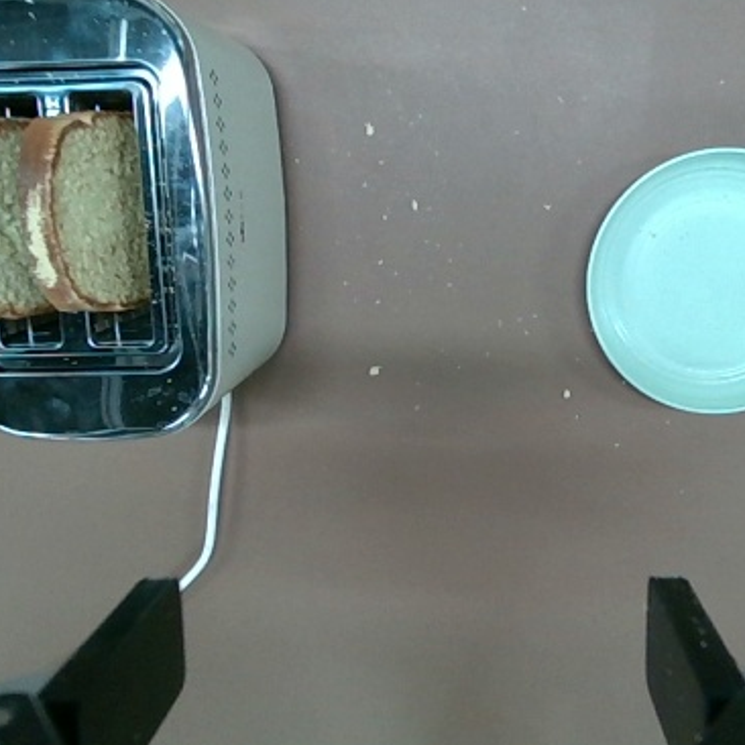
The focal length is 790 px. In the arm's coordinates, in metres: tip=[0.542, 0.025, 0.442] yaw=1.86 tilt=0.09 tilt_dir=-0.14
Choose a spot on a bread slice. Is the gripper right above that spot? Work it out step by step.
Bread slice: pixel (82, 176)
Spot straight below the gripper: (475, 275)
Offset right in the picture ≈ -0.194 m
Offset up in the picture ≈ 0.086 m
Picture right, in the arm's axes = (cos(yaw), sin(yaw)) = (cos(1.86), sin(1.86)) = (-0.285, 0.958)
Picture up, in the arm's axes = (-sin(yaw), cos(yaw)) = (-0.958, -0.285)
Move = offset right · picture right + offset up · picture up = -0.194 · (-0.285, 0.958) + 0.086 · (-0.958, -0.285) = (-0.027, -0.210) m
Target = tip + move = (0.542, 0.025) + (-0.027, -0.210) = (0.515, -0.185) m
Length of the move = √((-0.027)² + (-0.210)²) = 0.212 m
Lined up (within 0.02 m)? 0.212 ≥ 0.02, so no
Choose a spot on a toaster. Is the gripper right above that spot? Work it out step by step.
Toaster: pixel (45, 47)
Spot straight below the gripper: (475, 275)
Offset right in the picture ≈ -0.218 m
Offset up in the picture ≈ 0.152 m
Picture right, in the arm's axes = (cos(yaw), sin(yaw)) = (cos(1.86), sin(1.86)) = (-0.285, 0.958)
Picture up, in the arm's axes = (-sin(yaw), cos(yaw)) = (-0.958, -0.285)
Move = offset right · picture right + offset up · picture up = -0.218 · (-0.285, 0.958) + 0.152 · (-0.958, -0.285) = (-0.083, -0.252) m
Target = tip + move = (0.542, 0.025) + (-0.083, -0.252) = (0.459, -0.227) m
Length of the move = √((-0.083)² + (-0.252)²) = 0.265 m
Lined up (within 0.02 m)? 0.265 ≥ 0.02, so no
